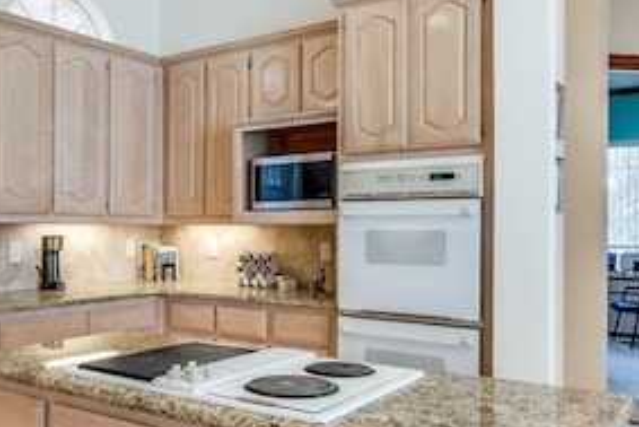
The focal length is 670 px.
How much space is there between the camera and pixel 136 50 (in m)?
4.47

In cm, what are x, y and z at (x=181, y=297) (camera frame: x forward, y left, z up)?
(405, 86, -52)

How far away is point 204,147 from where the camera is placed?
4410 millimetres

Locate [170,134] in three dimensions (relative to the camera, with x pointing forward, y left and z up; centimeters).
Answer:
(455, 105, 55)

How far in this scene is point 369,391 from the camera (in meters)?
1.54

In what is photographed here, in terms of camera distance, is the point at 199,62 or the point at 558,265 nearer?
the point at 558,265

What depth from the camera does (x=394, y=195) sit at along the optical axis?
11.0 ft

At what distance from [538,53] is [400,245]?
102 cm

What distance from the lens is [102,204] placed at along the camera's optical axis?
4120 millimetres

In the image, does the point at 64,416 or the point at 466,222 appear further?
the point at 466,222

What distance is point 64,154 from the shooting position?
12.7 feet

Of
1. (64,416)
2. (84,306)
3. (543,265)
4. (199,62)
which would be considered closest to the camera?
(64,416)

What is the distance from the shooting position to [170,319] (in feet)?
13.6

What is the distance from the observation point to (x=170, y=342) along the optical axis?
2136 millimetres

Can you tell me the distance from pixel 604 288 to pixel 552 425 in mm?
3512

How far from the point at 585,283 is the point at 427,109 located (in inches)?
79.4

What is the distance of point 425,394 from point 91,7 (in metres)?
3.92

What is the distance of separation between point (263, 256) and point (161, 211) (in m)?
0.78

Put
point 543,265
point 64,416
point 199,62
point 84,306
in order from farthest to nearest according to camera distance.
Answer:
point 199,62 > point 84,306 > point 543,265 > point 64,416

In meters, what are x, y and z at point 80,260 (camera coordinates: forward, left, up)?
(4.31, 1.61, -0.32)

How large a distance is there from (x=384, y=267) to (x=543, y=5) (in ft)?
4.35

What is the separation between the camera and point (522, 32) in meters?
3.02
